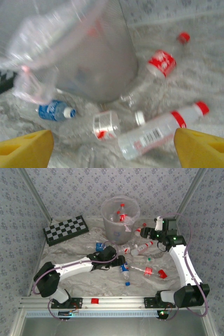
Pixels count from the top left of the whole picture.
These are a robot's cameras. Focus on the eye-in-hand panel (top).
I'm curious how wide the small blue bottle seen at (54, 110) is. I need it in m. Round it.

0.06 meters

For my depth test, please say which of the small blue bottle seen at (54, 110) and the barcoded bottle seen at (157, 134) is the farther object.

the small blue bottle

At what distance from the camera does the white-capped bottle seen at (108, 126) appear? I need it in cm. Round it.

31 centimeters

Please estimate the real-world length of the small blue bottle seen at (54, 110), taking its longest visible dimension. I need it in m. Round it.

0.12 meters

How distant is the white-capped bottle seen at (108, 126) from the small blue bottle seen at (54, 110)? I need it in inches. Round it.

7 inches

